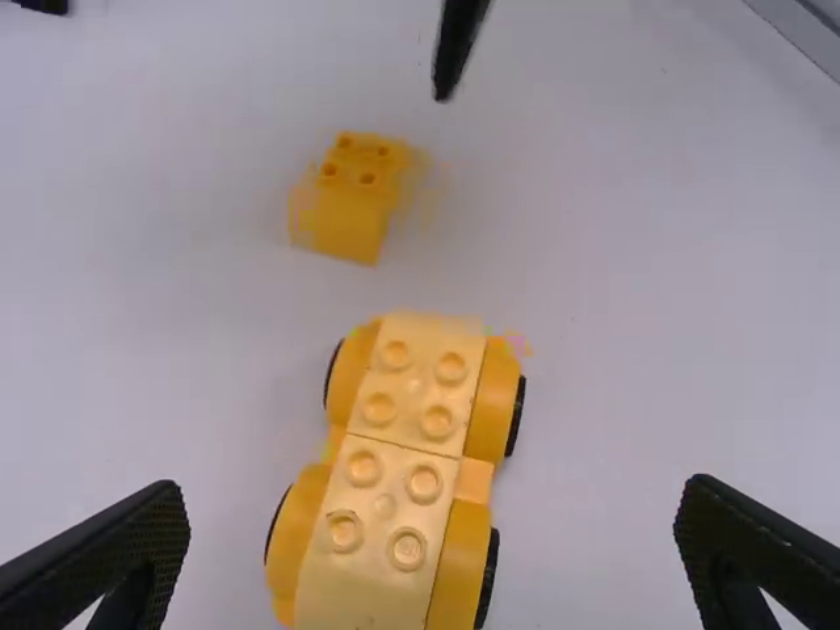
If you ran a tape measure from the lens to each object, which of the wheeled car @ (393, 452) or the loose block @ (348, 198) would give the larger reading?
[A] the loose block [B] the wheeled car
A
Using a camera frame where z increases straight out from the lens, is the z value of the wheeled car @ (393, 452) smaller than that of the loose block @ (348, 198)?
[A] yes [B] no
A
